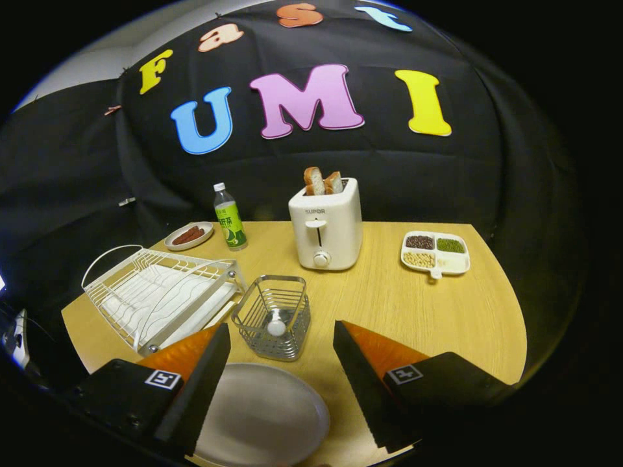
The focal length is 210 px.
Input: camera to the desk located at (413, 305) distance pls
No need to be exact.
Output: 30 cm.
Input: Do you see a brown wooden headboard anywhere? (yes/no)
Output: No.
